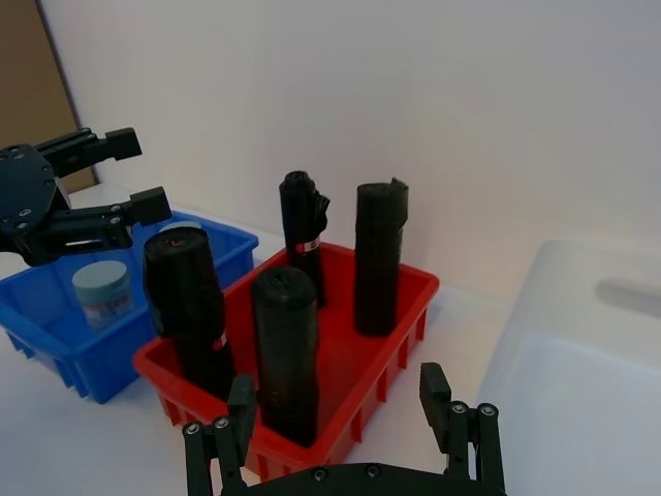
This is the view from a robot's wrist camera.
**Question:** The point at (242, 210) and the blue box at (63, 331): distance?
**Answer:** 0.316 m

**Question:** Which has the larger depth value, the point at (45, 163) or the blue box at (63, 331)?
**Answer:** The blue box at (63, 331)

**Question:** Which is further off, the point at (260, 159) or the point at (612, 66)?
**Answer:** The point at (260, 159)

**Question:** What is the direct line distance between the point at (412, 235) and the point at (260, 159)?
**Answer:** 0.250 m

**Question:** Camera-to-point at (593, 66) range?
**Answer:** 0.349 m

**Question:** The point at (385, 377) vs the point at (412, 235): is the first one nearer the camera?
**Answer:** Yes

